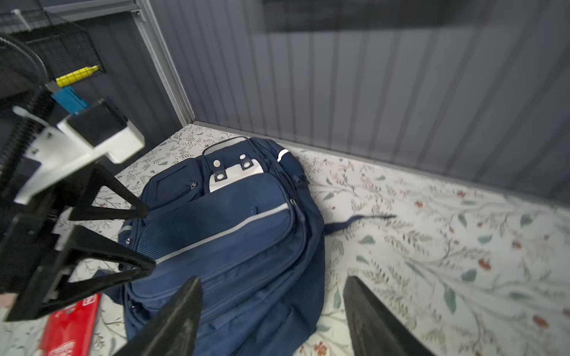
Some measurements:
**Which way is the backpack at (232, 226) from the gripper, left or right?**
Left!

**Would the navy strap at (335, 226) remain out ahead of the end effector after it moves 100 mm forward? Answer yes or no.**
Yes.

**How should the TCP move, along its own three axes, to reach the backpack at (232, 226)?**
Left 72 mm / down 116 mm / forward 181 mm.

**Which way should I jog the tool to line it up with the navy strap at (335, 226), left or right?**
right

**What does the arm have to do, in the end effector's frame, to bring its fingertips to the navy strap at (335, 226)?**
Right 115 mm / down 182 mm / forward 261 mm.

